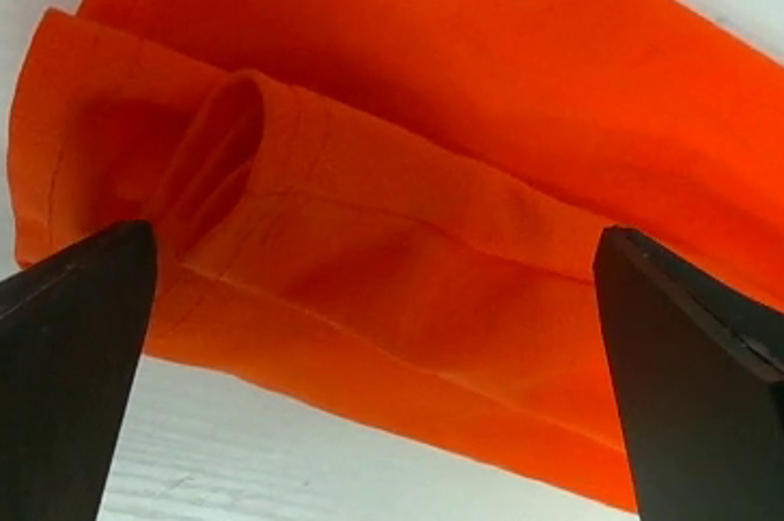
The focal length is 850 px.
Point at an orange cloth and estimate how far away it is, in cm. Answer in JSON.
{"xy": [380, 285], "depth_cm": 16.3}
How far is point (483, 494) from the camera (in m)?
0.249
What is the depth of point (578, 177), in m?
0.208
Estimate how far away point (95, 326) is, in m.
0.123
